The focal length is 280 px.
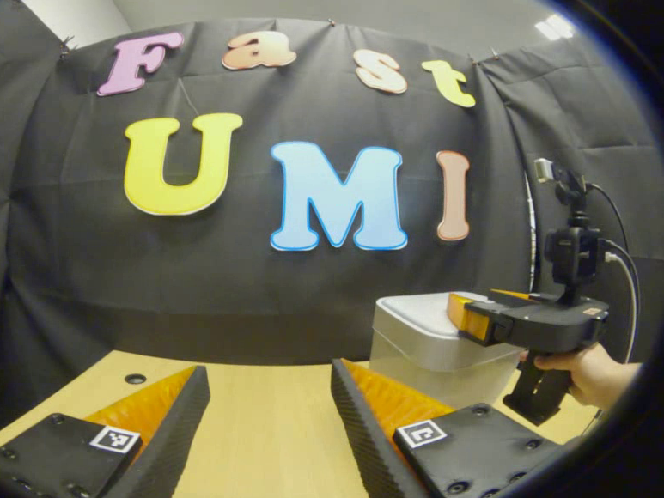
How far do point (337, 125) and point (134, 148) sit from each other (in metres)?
0.54

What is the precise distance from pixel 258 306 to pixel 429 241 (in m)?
0.49

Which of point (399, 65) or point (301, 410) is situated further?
point (399, 65)

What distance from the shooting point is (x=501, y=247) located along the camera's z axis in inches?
30.21

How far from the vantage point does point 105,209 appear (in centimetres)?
52.5

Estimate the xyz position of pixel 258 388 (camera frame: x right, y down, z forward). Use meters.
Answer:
(-0.152, 0.373, 0.551)

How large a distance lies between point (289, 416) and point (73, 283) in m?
0.69

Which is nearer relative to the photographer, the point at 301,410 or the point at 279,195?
the point at 301,410

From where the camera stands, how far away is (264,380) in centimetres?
59.3

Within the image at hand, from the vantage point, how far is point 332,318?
71.6 centimetres

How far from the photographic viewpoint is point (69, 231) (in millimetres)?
492

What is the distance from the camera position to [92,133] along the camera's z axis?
1.610ft

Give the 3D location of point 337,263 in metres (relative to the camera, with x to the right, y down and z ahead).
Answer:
(0.014, 0.041, 0.702)

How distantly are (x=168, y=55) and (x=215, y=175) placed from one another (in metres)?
0.52

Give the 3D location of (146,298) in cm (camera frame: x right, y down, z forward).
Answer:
(-46.4, 15.0, 57.4)

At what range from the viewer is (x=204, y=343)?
2.055 ft

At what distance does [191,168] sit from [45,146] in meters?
0.55

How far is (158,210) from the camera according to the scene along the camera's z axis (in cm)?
56.3

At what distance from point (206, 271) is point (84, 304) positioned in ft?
1.32

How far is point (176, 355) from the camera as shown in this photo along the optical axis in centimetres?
60.8
